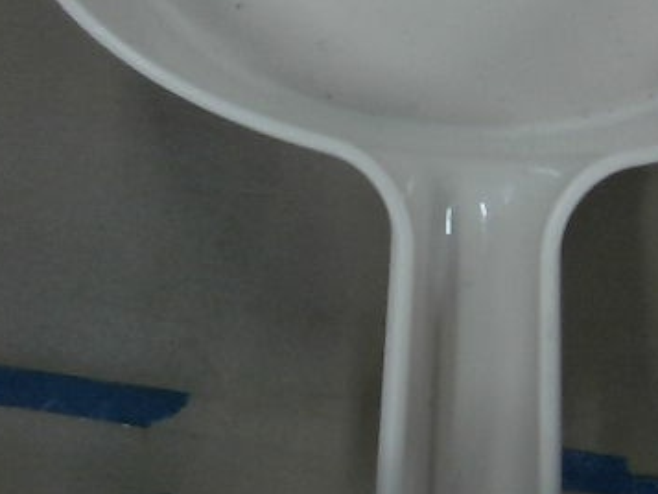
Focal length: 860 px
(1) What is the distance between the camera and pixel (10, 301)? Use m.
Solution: From the look of it, pixel (10, 301) is 0.226 m from the camera.
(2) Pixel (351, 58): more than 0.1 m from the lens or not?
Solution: yes
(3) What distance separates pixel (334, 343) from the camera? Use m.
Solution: Seen from the camera, pixel (334, 343) lies at a depth of 0.218 m.
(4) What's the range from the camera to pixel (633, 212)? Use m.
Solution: In this image, the depth of pixel (633, 212) is roughly 0.211 m.
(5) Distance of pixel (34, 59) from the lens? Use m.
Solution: From the viewpoint of this photo, pixel (34, 59) is 0.226 m away.
